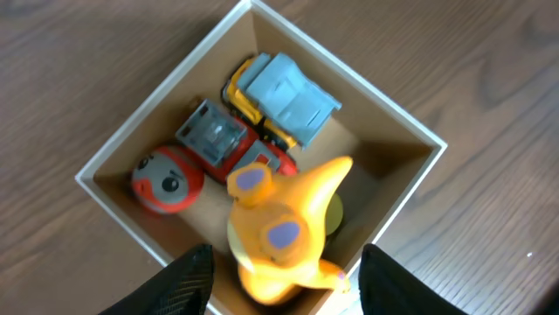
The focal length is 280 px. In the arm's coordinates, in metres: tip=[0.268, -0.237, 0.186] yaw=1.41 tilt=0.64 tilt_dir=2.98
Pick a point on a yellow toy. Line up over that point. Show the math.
Yellow toy: at (276, 231)
Going straight down, the gripper lands at: (278, 240)
Offset right in the image: about -0.002 m
Offset up in the image: about 0.005 m
Image right, in the arm's axes = (cos(yaw), sin(yaw)) = (cos(1.41), sin(1.41)) = (0.160, 0.987)
Image up, in the arm's axes = (-sin(yaw), cos(yaw)) = (-0.987, 0.160)
Move = offset right * image right + offset up * image up = -0.002 * (0.160, 0.987) + 0.005 * (-0.987, 0.160) = (-0.005, -0.001) m
New position = tip + move = (0.268, -0.237) + (-0.005, -0.001) = (0.263, -0.238) m
Distance to move = sqrt((-0.005)^2 + (-0.001)^2) = 0.005 m
Lined up before the move (within 0.02 m)? 0.005 < 0.02, so yes
